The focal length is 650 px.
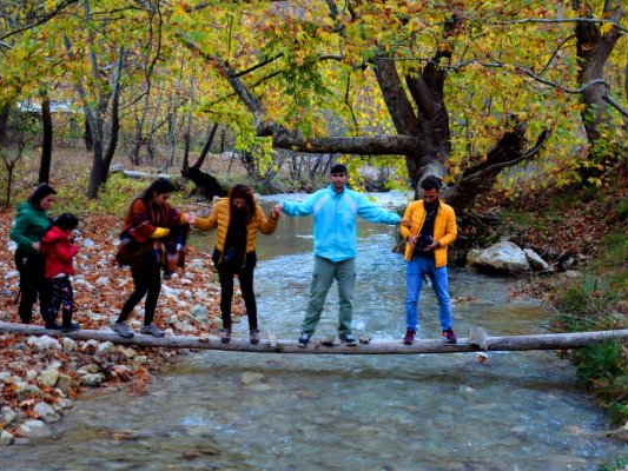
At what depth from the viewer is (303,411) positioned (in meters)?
7.08

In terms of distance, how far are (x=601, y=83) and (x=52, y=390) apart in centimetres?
1018

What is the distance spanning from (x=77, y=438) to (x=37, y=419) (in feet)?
1.81

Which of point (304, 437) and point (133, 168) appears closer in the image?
point (304, 437)

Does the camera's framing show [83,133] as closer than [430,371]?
No

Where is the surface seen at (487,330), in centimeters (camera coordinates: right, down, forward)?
(281, 154, 1037)

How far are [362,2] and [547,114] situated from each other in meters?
4.58

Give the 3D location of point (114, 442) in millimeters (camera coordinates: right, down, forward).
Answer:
(-1829, 1902, 6022)

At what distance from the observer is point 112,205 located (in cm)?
2045

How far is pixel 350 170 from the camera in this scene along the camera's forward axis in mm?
19565

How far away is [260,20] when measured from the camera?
13.8 metres

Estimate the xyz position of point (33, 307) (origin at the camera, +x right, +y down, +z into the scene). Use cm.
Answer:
(-410, 106, 963)

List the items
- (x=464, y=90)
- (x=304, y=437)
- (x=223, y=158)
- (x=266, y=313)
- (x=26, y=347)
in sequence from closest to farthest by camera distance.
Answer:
1. (x=304, y=437)
2. (x=26, y=347)
3. (x=266, y=313)
4. (x=464, y=90)
5. (x=223, y=158)

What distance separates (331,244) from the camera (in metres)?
7.77

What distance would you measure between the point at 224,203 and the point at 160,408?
2.45 metres

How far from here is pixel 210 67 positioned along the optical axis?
1402cm

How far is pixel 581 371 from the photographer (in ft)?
26.6

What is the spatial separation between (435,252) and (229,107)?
10.1 meters

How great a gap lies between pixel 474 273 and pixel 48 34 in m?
10.5

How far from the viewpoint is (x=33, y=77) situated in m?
10.8

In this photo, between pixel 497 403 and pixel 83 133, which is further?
pixel 83 133

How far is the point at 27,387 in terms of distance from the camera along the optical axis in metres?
6.73

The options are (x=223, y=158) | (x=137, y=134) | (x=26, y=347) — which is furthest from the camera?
(x=223, y=158)
